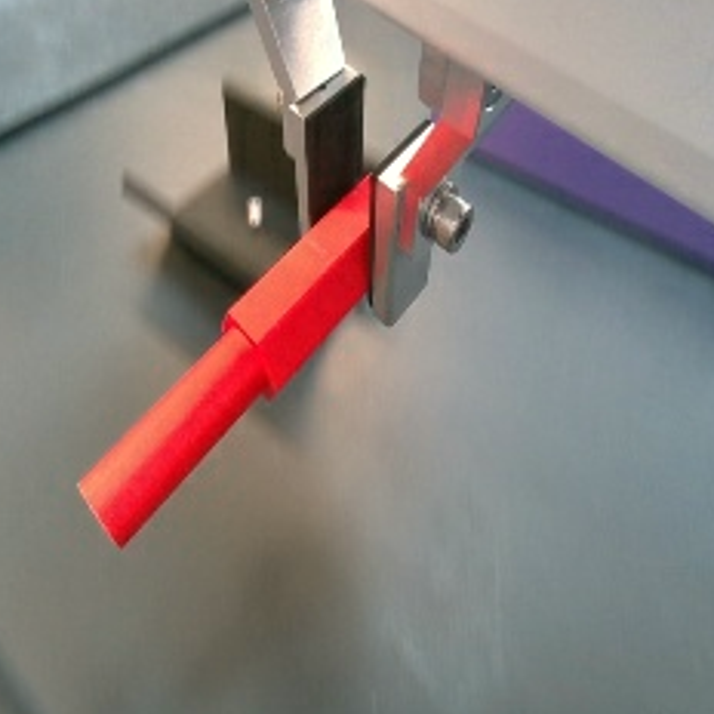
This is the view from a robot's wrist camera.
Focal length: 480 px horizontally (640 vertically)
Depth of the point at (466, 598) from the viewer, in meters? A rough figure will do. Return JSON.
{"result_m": 0.19}

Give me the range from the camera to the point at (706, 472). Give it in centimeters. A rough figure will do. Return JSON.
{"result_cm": 23}

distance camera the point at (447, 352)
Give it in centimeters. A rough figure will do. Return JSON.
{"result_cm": 26}

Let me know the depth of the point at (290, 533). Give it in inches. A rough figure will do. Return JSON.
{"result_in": 8}

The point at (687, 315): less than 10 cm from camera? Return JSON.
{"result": false}

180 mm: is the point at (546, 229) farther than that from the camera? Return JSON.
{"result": true}

